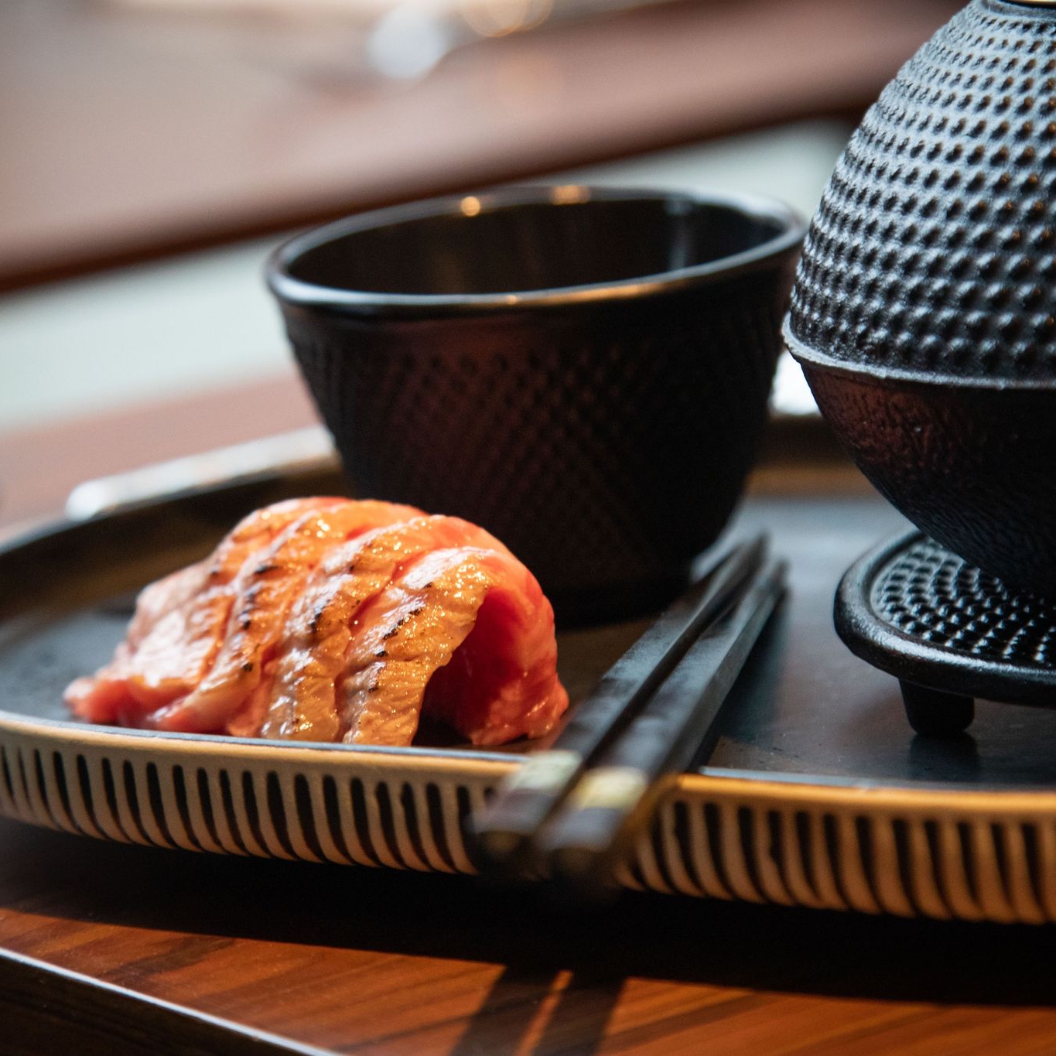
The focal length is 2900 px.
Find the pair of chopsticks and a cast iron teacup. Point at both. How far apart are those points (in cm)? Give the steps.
Pair of chopsticks: pixel (630, 732), depth ≈ 35.9 cm
Cast iron teacup: pixel (553, 367), depth ≈ 43.7 cm
Offset in the image plane ≈ 5.0 cm
Depth offset = 43.7 - 35.9 = 7.8 cm
Distance = sqrt(offset in the image plane^2 + depth offset^2) = sqrt(5.0^2 + 7.8^2) = 9.3 cm
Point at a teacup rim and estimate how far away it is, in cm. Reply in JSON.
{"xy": [546, 293], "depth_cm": 43.4}
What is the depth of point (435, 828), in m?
0.37
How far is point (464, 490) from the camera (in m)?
0.45
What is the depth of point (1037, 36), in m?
0.37
